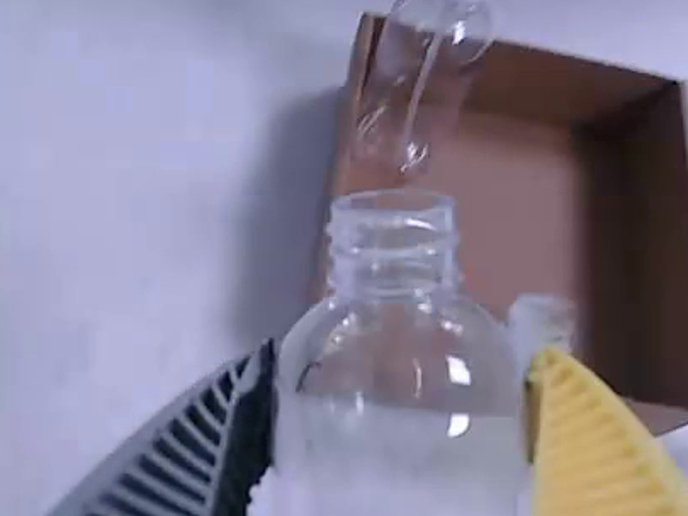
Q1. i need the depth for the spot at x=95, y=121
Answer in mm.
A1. Depth: 339 millimeters.

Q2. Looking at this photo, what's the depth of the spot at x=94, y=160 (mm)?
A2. Roughly 330 millimeters from the viewpoint.

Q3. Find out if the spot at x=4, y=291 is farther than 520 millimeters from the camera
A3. no

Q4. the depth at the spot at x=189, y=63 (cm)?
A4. The depth is 36.1 centimeters.

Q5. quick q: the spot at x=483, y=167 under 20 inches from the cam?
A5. yes

